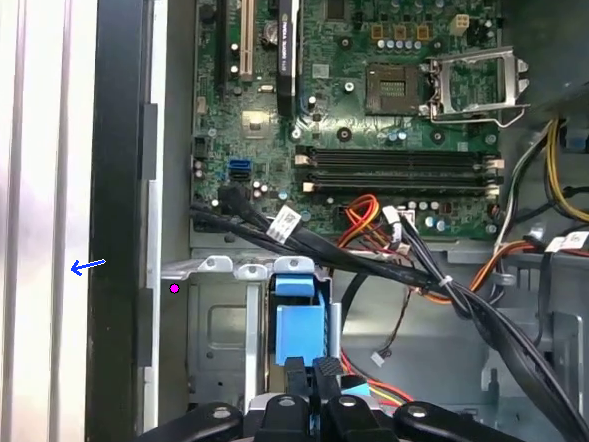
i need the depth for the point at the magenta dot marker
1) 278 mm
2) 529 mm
1)
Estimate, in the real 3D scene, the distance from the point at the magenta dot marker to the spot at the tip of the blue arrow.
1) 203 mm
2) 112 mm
2)
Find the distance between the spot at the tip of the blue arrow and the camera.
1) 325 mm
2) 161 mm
1)
